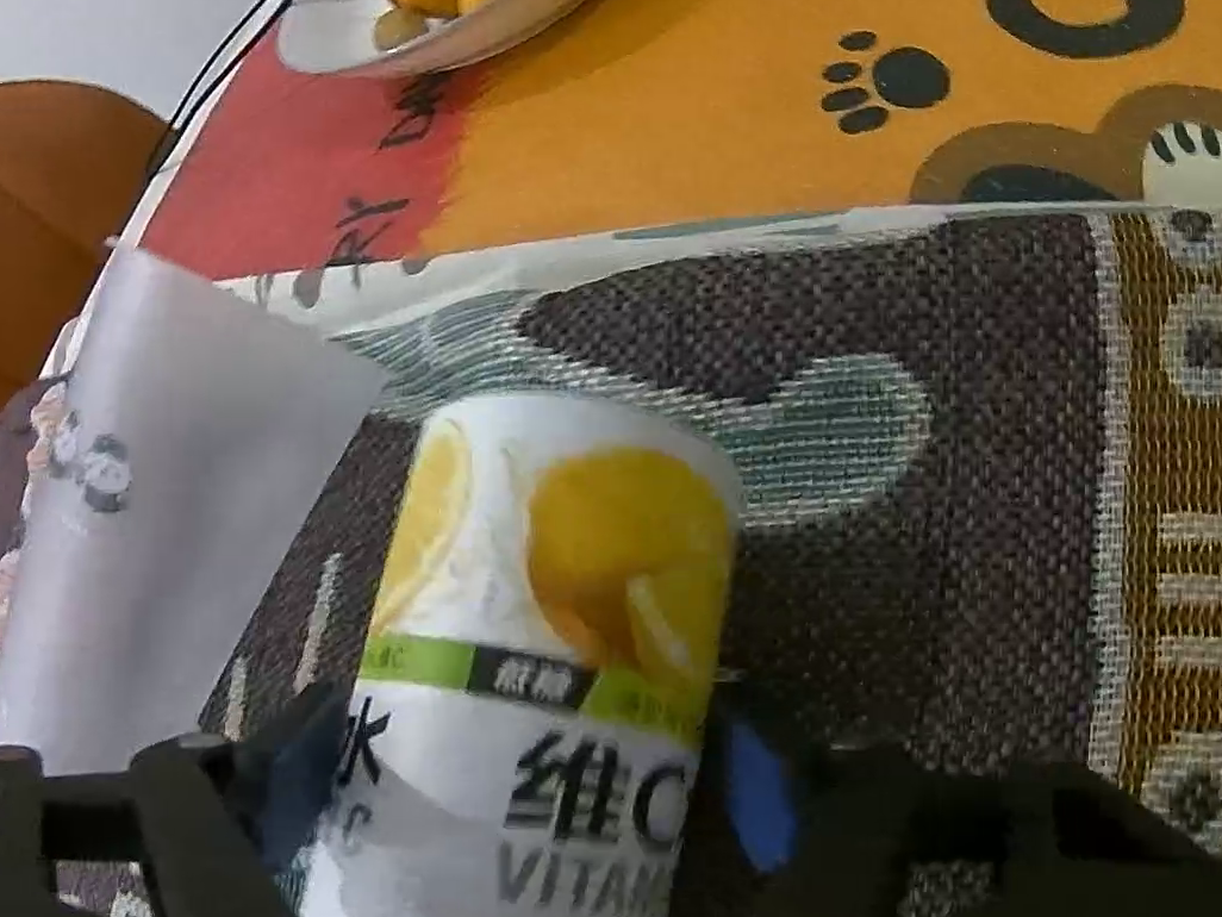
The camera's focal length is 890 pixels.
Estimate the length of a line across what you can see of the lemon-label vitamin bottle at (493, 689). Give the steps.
Real size ≈ 5.4 cm
Endpoints: (360, 662), (704, 733)
Size in pixels = √((704 - 360)² + (733 - 662)²) = 351 px
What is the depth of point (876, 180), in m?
0.208
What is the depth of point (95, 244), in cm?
63.7
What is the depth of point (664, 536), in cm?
13.1
